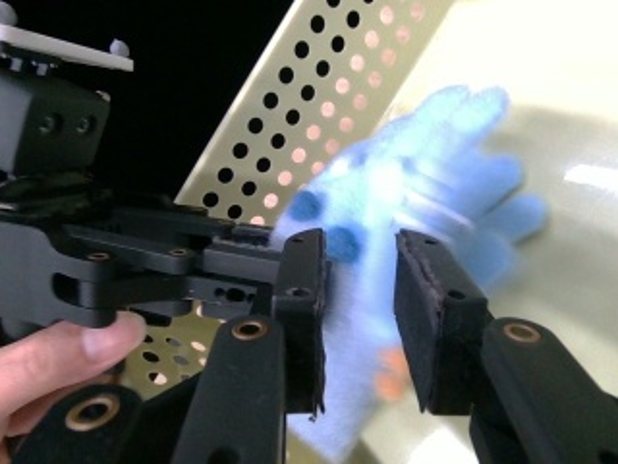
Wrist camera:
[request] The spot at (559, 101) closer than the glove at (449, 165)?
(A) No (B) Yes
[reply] A
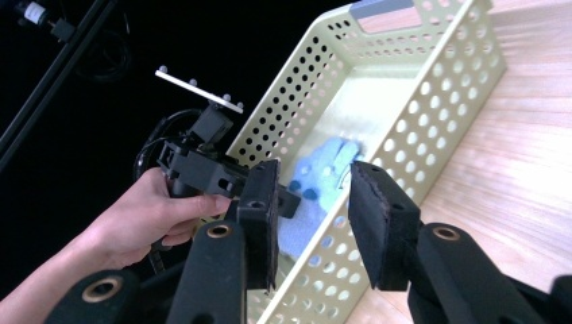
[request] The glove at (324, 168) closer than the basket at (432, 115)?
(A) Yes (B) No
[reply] B
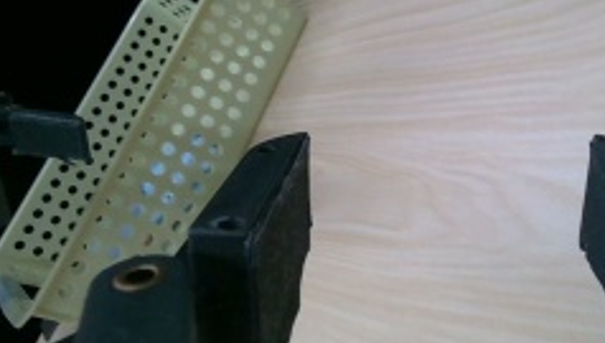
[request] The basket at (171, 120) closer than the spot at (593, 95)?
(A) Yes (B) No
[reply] B
